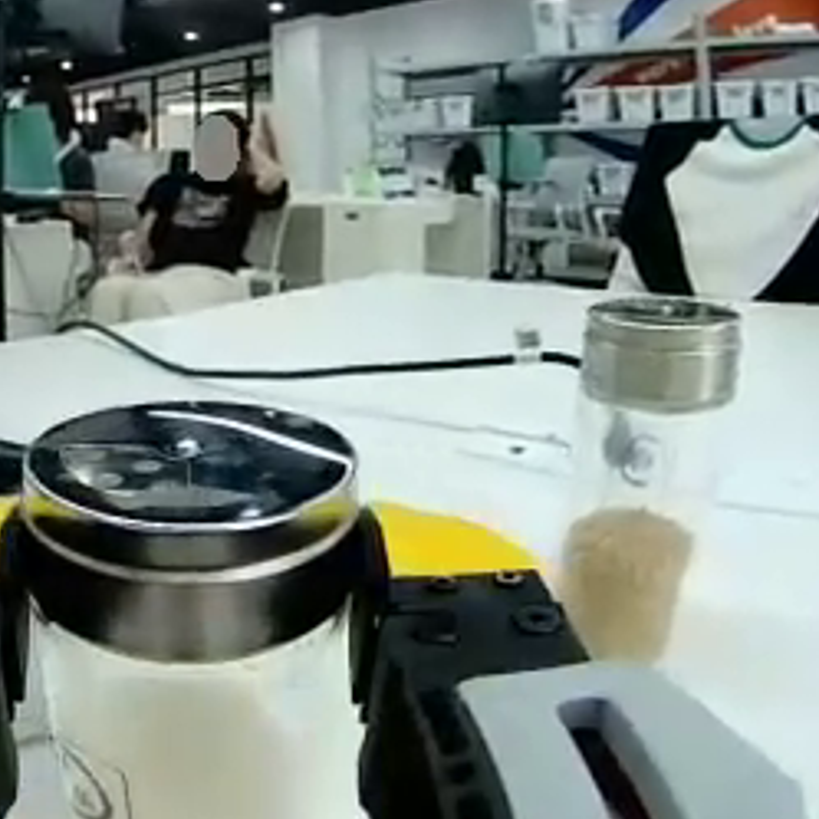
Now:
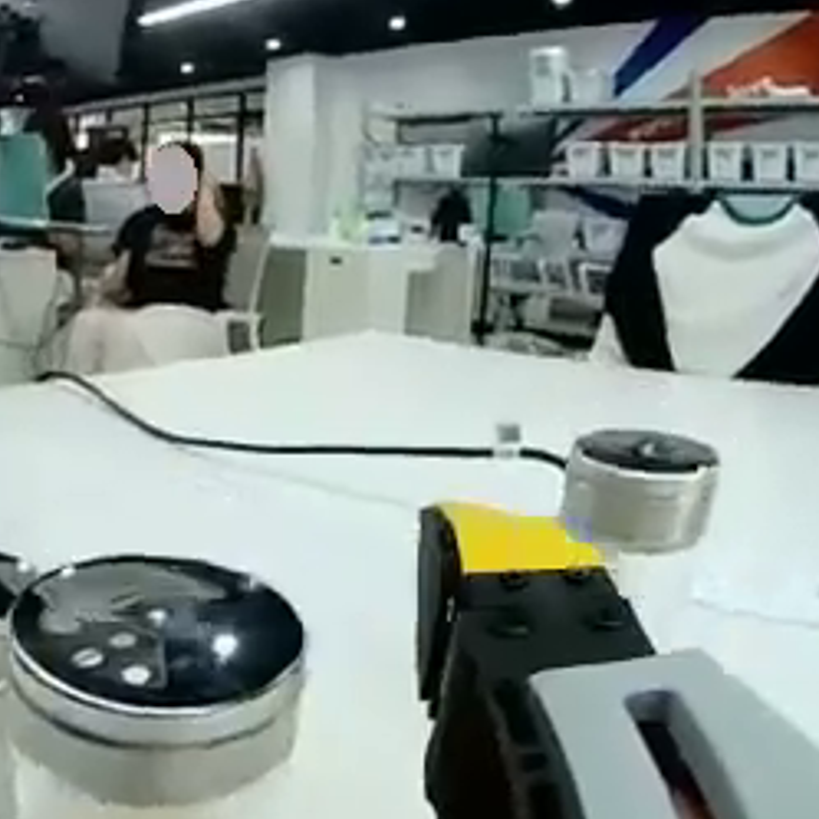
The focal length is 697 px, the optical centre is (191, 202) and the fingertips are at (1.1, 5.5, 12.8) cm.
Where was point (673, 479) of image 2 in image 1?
[696, 330]
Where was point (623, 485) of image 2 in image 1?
[645, 338]
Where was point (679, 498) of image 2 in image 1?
[703, 349]
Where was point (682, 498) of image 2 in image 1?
[707, 349]
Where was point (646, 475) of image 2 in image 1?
[668, 326]
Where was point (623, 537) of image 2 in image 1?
[650, 395]
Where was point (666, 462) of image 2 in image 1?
[687, 316]
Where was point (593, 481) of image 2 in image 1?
[616, 340]
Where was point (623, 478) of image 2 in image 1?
[645, 332]
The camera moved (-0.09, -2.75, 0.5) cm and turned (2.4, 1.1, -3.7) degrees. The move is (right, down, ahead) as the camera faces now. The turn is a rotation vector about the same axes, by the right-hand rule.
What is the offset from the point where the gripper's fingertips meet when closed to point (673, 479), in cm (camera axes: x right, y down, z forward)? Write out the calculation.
In image 1: (696, 330)
Lens distortion: too large to triangulate
Depth ≈ 15.4 cm
Right of the camera ≈ 14.0 cm
Down from the camera ≈ 8.0 cm
Offset = (right, down, depth) - fingertips = (14.0, 8.0, 15.4) - (1.1, 5.5, 12.8) = (12.9, 2.5, 2.6) cm
Is that point where the fingertips would close? no
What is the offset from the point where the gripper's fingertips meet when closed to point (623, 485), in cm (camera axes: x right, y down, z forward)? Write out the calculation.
In image 1: (645, 338)
Lens distortion: too large to triangulate
Depth ≈ 16.2 cm
Right of the camera ≈ 12.6 cm
Down from the camera ≈ 8.3 cm
Offset = (right, down, depth) - fingertips = (12.6, 8.3, 16.2) - (1.1, 5.5, 12.8) = (11.5, 2.8, 3.4) cm
Is that point where the fingertips would close? no
